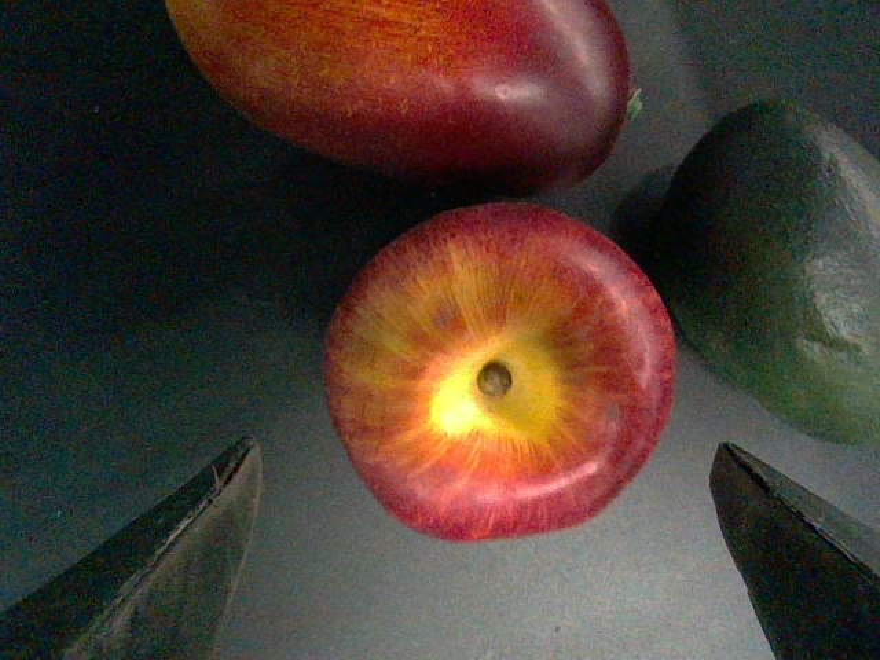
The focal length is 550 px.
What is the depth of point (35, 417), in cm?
15.7
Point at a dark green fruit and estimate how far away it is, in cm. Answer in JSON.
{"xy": [784, 263], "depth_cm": 11.7}
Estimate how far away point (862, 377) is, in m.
0.118
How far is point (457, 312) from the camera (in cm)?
9.4
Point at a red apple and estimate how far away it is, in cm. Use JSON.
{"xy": [498, 369], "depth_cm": 10.0}
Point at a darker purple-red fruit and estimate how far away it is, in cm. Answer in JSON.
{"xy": [414, 76], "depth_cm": 10.0}
